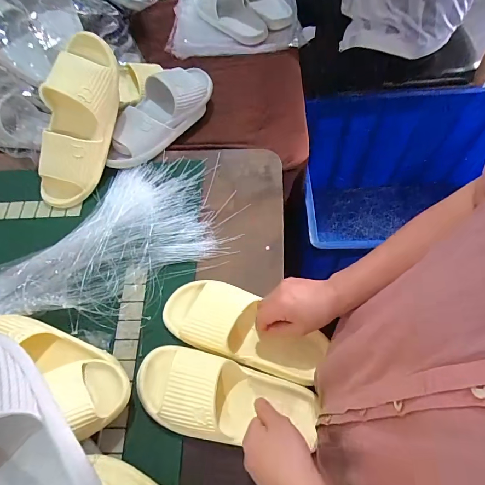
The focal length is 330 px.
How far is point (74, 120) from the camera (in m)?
0.56
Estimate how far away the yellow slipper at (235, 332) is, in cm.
48.8
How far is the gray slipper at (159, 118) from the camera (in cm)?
68.4
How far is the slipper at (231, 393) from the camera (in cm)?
44.6
